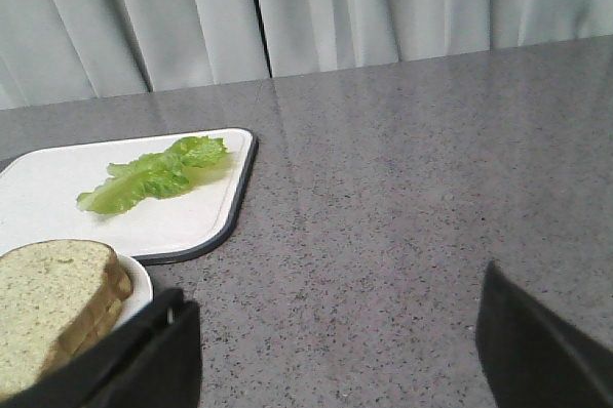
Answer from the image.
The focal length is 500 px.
**Looking at the image, how far left or right of the fingertips is the plate near x=142, y=293?
1. left 14 centimeters
2. right 14 centimeters**
1

**How much farther forward along the gripper's axis is the plate near x=142, y=293 than the fingertips?
1. 23 centimeters
2. 8 centimeters
3. 14 centimeters
4. 37 centimeters**
1

